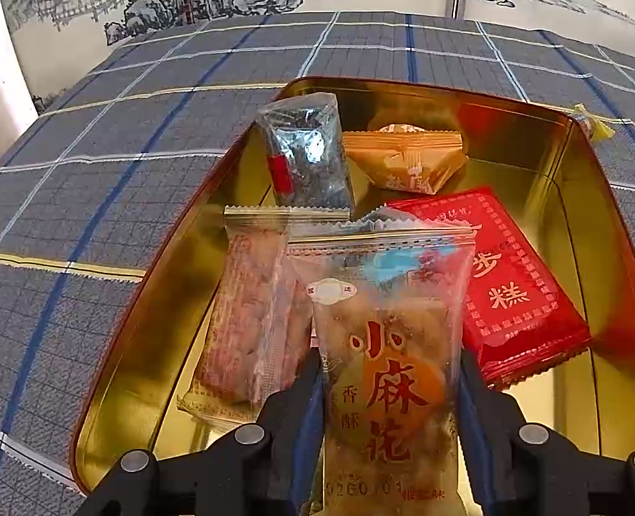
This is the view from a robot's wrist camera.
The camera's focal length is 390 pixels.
At what distance from the camera does the point at 633,107 appear?
11.9 inches
At what distance from the camera does the point at 141,339 appear?
5.0 inches
At what distance from the camera does the point at 499,243 appear?
6.7 inches
